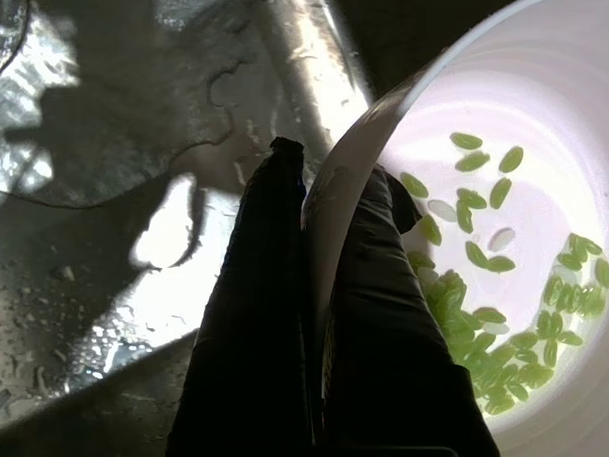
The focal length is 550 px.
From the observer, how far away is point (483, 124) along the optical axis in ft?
0.521

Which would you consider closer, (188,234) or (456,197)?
(456,197)

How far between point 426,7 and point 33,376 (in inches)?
13.17

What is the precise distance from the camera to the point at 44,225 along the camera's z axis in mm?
350

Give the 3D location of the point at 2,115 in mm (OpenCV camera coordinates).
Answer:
(-190, -71, 329)

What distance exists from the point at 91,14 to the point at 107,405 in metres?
0.265

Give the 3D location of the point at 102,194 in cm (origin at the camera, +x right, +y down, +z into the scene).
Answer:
(-13.5, -2.3, 35.8)

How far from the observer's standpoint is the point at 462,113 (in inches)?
6.19

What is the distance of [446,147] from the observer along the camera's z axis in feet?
0.524

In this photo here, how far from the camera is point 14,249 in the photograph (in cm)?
34.6

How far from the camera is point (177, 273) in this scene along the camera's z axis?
38.3cm

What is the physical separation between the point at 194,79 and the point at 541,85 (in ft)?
0.857

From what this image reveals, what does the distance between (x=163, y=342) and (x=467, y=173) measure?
288mm

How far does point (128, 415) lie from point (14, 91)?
0.768 feet

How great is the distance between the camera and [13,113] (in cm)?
33.1

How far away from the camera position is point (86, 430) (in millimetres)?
381

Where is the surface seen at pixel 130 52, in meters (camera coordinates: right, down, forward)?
(-0.113, -0.115, 0.348)

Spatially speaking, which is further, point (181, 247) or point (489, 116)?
point (181, 247)

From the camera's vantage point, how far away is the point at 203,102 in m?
0.369

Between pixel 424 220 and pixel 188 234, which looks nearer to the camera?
pixel 424 220

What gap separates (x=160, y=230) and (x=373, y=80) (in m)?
0.177
